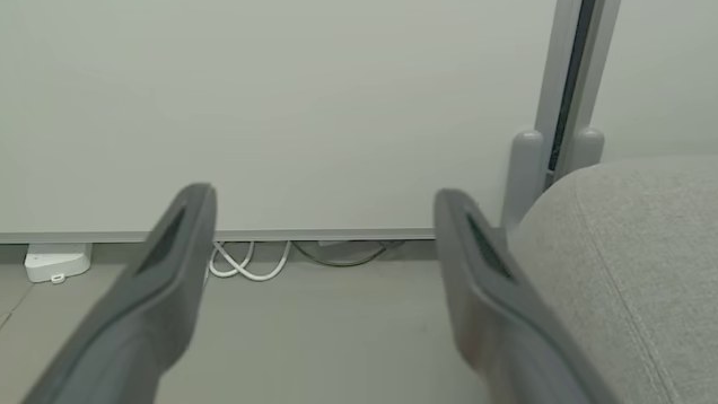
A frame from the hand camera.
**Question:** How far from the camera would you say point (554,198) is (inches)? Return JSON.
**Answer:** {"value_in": 19.0}

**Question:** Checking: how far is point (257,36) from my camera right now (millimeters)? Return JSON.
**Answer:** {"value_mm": 648}

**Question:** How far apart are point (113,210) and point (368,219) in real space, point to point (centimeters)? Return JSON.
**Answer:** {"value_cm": 37.4}

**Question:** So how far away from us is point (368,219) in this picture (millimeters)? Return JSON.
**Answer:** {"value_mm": 809}

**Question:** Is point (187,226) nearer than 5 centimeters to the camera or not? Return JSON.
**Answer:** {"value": false}

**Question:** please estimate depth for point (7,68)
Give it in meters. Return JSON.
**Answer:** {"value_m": 0.660}

